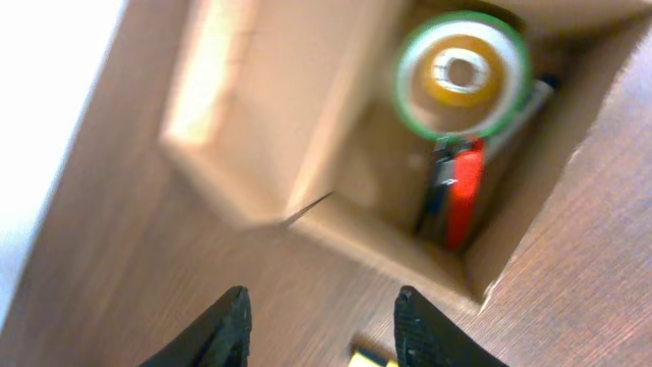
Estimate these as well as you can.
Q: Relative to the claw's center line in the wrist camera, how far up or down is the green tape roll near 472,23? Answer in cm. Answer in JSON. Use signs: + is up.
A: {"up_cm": 7.2}
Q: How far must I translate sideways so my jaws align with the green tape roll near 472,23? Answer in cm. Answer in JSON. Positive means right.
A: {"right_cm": 10.1}
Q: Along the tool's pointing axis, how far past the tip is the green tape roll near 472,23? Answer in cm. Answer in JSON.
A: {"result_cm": 18.3}
